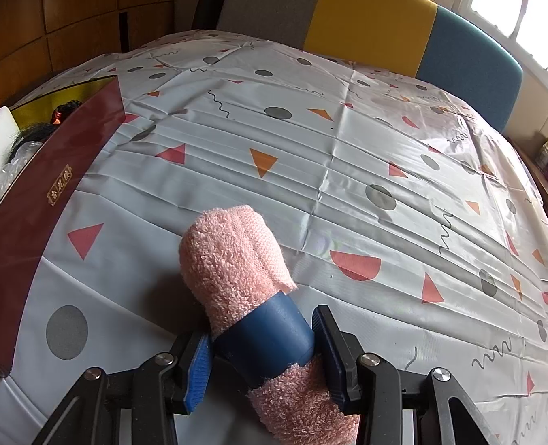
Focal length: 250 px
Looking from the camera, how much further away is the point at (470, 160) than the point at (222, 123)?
7.8 centimeters
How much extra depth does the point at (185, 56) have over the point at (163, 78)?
8.4 centimeters
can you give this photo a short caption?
gripper reaching for a banded pink roll
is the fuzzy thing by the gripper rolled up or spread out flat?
it's rolled up with a band around its middle.
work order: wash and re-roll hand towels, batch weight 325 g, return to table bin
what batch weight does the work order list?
325 g
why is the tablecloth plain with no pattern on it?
it isn't plain, it has dots, triangles and squiggles
